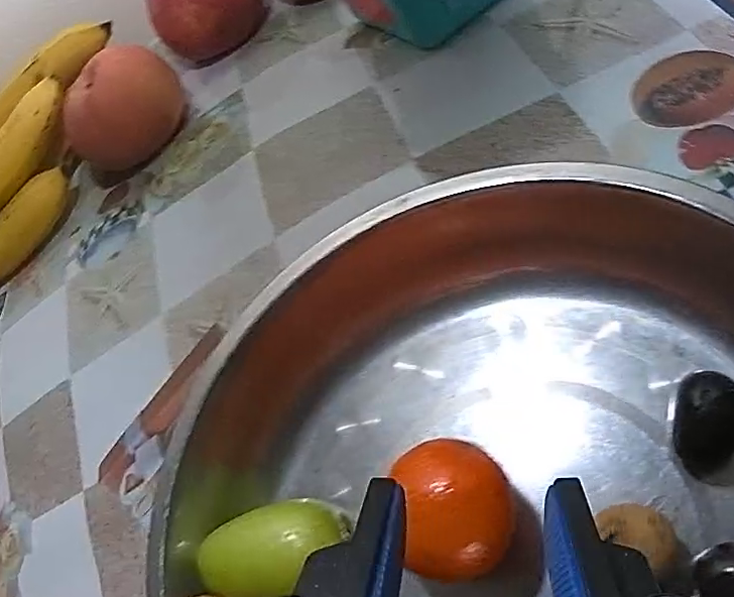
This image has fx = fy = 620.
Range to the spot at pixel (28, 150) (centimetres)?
It's roughly 33 cm from the lens.
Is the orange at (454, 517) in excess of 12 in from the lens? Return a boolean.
false
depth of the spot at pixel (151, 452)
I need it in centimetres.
It's about 25 cm away.
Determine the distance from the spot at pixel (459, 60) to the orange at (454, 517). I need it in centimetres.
Somewhere around 21 cm.
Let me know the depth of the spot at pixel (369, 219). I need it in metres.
The spot at pixel (369, 219) sits about 0.21 m away.
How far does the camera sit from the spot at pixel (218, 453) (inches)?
The depth is 8 in.
